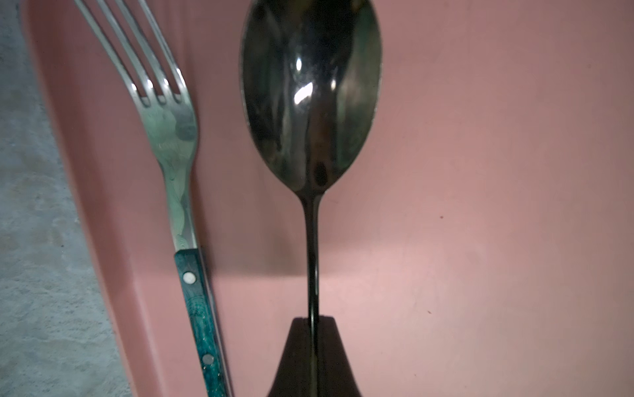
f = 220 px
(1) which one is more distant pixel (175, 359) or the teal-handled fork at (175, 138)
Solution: pixel (175, 359)
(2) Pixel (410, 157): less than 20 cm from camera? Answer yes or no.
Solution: Yes.
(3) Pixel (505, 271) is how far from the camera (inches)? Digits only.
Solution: 4.7
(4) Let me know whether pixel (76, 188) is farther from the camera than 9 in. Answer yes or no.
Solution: No.
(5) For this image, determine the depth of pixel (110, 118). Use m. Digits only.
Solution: 0.099
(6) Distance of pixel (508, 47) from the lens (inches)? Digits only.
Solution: 3.7
